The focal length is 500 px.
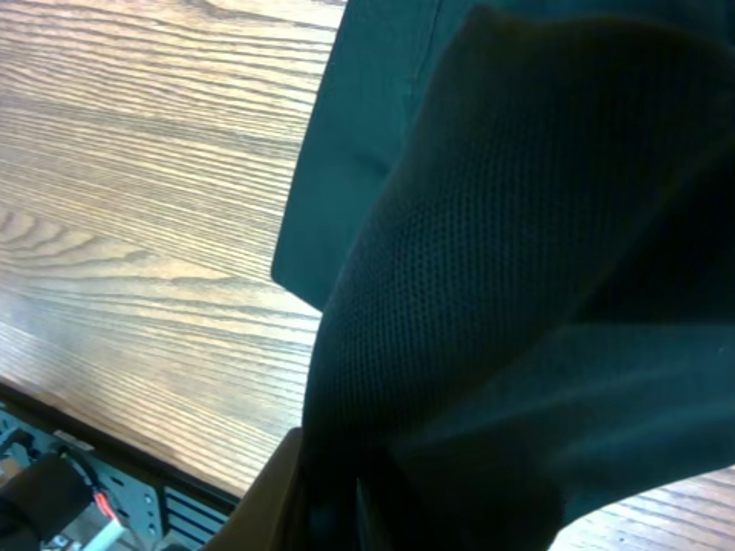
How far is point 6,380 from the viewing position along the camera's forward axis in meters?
0.482

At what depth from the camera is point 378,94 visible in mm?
232

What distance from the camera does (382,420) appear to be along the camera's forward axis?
93mm

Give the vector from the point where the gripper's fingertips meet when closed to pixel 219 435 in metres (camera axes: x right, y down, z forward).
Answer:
(-0.108, 0.090, 0.285)

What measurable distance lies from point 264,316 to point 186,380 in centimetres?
10.5

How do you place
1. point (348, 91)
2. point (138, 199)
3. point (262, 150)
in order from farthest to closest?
point (138, 199)
point (262, 150)
point (348, 91)

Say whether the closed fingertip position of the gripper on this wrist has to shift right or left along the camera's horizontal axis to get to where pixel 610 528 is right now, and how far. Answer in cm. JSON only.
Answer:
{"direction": "right", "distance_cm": 13.9}

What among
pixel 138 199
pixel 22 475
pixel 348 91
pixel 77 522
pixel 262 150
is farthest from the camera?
pixel 77 522

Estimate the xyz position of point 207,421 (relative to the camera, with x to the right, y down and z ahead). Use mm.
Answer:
(-125, 114, 379)

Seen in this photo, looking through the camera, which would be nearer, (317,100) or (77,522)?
(317,100)

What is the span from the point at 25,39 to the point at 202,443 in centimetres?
31.5

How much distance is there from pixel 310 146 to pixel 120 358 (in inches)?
10.18

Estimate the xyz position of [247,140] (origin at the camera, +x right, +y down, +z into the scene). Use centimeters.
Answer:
(-6.7, -7.6, 27.2)

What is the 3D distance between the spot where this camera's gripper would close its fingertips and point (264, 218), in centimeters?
21.1

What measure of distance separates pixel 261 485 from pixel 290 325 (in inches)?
9.64

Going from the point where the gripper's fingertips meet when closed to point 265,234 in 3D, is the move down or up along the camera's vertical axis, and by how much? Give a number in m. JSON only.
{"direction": "up", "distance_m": 0.058}

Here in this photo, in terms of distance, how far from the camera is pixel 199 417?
1.250 feet

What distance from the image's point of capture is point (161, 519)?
0.417 metres

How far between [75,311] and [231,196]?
206 mm

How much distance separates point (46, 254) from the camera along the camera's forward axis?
379 millimetres

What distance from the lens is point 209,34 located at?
256 mm

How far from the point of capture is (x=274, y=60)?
24.8cm

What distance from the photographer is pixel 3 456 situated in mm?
444

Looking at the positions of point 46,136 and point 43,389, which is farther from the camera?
point 43,389

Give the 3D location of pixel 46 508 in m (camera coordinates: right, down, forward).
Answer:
(-0.268, 0.196, 0.394)

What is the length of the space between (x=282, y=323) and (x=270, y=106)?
13.2 cm

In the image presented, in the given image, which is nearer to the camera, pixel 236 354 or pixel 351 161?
pixel 351 161
